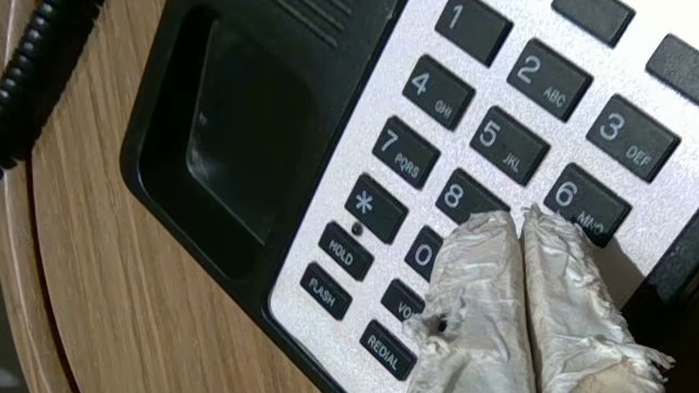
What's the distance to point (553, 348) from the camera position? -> 8.5cm
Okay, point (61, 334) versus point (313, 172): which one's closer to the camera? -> point (313, 172)
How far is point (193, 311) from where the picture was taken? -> 25.7cm
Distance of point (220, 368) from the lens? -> 24.9cm
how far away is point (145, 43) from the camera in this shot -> 26.6cm
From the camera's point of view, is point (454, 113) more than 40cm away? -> no
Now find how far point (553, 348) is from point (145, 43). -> 21.7cm
